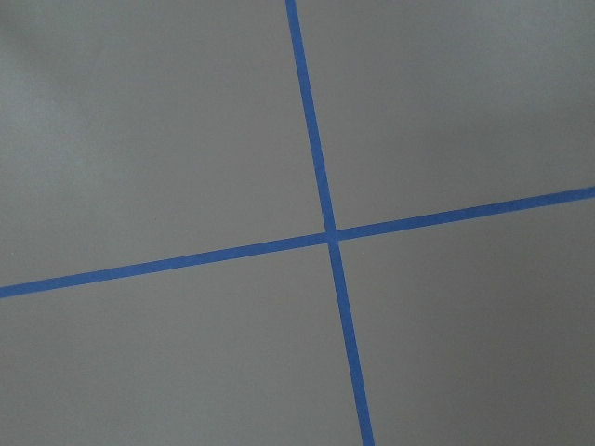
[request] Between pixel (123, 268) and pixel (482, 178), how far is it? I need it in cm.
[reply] 33.2
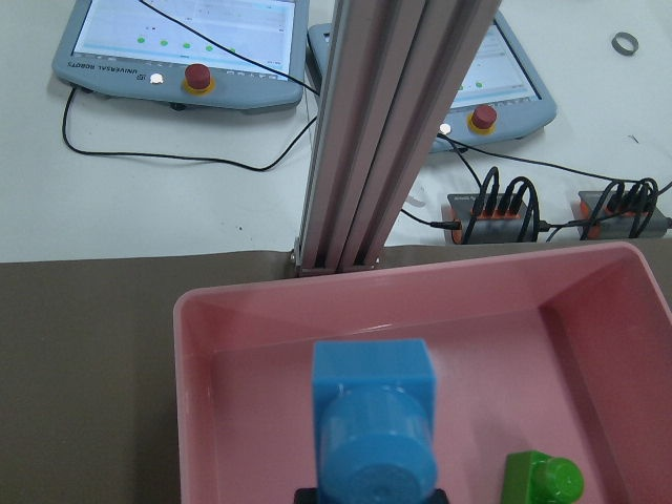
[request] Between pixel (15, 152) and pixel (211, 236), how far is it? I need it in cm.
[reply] 24.3
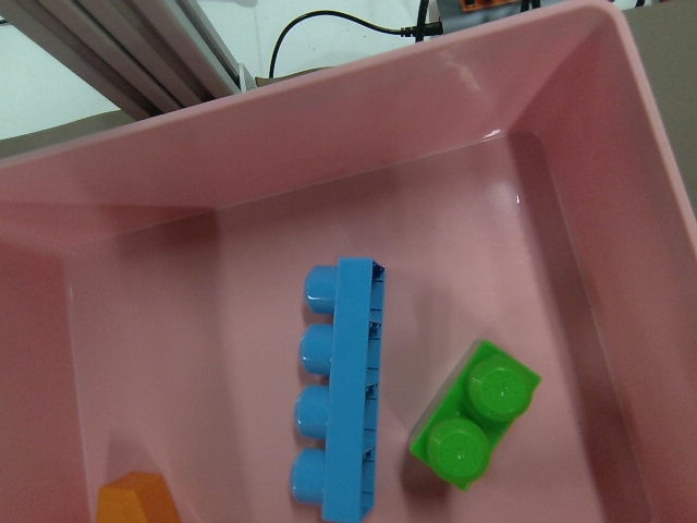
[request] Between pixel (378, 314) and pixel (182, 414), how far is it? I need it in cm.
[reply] 12.9
